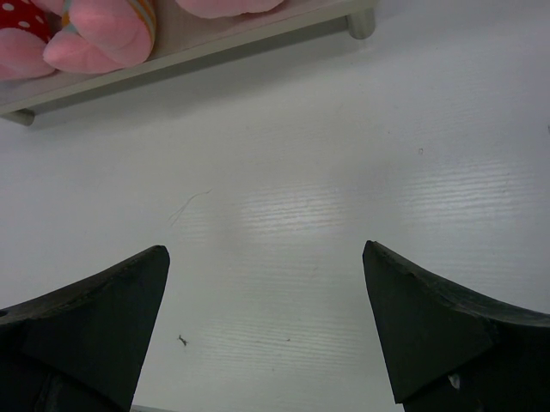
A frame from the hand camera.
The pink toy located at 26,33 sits 34 centimeters from the gripper's fingertips.
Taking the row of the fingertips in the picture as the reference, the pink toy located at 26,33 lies above it.
